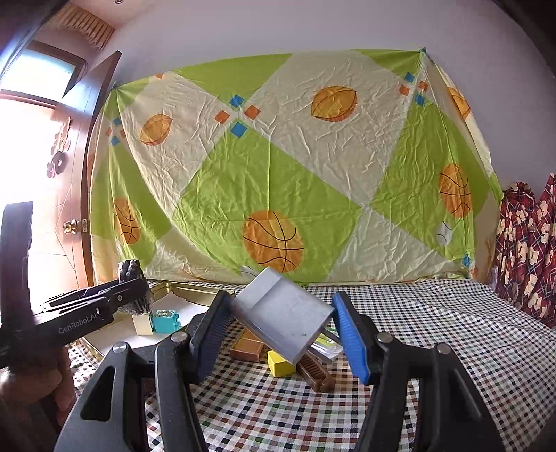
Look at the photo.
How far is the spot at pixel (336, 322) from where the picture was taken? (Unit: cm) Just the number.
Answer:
10.4
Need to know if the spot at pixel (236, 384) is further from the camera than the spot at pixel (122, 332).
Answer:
No
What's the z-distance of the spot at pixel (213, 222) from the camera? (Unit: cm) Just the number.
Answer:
55.1
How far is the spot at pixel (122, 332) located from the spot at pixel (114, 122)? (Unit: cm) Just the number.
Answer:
79.4
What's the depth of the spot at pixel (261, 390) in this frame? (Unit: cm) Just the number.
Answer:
19.6
